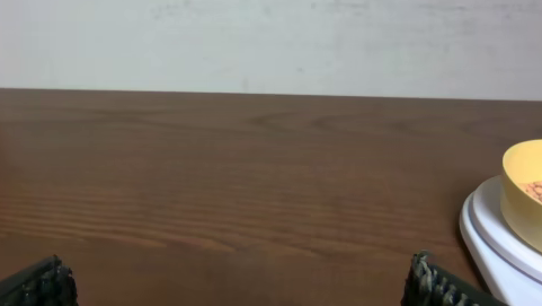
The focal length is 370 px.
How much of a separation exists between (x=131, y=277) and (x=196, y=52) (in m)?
0.392

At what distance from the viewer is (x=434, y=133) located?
1.677 ft

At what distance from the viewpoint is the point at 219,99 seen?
0.592m

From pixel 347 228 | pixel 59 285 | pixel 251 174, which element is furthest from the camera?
pixel 251 174

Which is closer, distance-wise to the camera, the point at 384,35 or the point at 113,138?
the point at 113,138

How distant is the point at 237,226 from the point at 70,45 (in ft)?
1.481

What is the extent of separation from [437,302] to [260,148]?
1.259 feet

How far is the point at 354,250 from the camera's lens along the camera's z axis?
1.070ft

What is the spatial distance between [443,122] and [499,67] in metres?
0.145

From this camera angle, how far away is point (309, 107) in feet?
1.881

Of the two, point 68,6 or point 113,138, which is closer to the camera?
point 113,138

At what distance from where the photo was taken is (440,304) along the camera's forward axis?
88 millimetres

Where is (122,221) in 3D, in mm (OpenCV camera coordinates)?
(-144, 66, 343)

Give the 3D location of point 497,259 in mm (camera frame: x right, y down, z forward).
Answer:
(171, 80, 290)

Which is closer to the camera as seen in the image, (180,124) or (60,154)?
(60,154)

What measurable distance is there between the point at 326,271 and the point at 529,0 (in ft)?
1.646

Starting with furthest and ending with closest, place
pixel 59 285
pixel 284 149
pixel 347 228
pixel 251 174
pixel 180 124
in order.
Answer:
1. pixel 180 124
2. pixel 284 149
3. pixel 251 174
4. pixel 347 228
5. pixel 59 285

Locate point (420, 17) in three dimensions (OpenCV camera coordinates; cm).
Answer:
(21.8, -19.8, 55.0)

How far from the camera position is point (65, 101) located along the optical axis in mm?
575

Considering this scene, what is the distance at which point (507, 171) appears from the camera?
29.2 centimetres

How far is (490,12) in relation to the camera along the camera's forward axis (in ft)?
1.798

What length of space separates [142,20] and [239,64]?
0.543 ft

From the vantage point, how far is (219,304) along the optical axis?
10.74 inches
